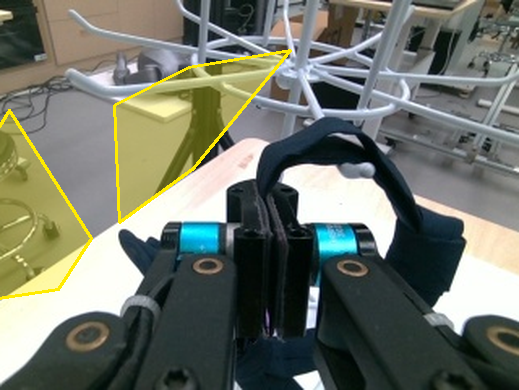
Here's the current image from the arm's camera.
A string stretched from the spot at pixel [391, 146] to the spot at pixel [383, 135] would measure 0.08 m.
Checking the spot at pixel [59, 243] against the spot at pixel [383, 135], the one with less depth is the spot at pixel [59, 243].
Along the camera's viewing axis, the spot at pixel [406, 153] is 1.95 m out.
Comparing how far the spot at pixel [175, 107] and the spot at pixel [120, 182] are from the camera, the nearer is the spot at pixel [120, 182].
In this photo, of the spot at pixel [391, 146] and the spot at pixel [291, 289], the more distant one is the spot at pixel [391, 146].
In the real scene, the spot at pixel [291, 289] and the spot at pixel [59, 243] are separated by 1.29 m, point to point.
